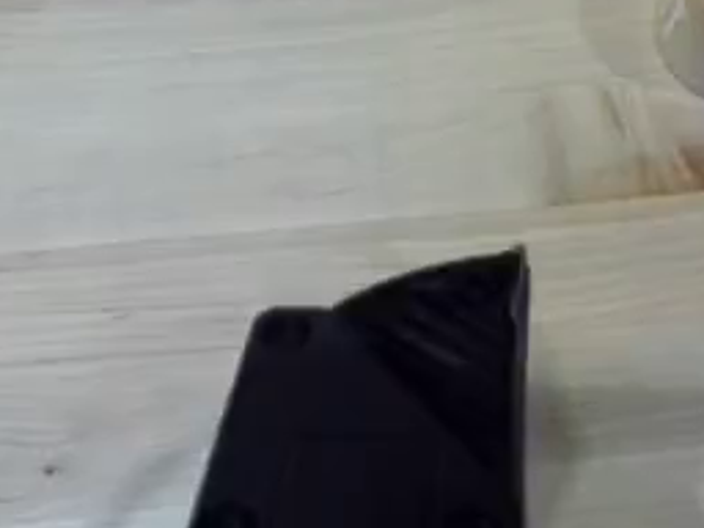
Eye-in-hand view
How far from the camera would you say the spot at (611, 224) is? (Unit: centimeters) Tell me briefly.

The spot at (611, 224) has a depth from the camera of 36 cm.

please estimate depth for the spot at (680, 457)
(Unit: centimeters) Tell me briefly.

Seen from the camera, the spot at (680, 457) lies at a depth of 34 cm.

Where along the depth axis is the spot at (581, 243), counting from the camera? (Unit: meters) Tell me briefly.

The spot at (581, 243) lies at roughly 0.36 m from the camera.

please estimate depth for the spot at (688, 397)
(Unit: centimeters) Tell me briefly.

Relative to the camera, the spot at (688, 397) sits at a depth of 34 cm.

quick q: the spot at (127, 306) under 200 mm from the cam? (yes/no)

no

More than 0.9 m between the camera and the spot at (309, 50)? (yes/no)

no

